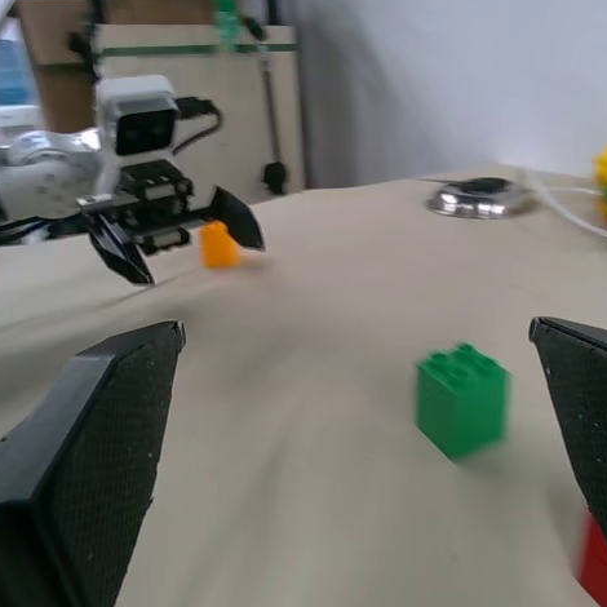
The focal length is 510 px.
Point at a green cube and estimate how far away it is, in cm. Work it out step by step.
Pixel: (462, 384)
Endpoints: (460, 456), (464, 344)
Apparent size = √((464 − 460)² + (456 − 344)²) = 112 px
Actual size ≈ 5.4 cm
Distance = focal length × actual size ÷ apparent size = 510 × 5.4 ÷ 112 = 24.6 cm
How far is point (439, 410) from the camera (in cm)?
24.3
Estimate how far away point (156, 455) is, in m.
0.09
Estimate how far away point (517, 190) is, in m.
0.65
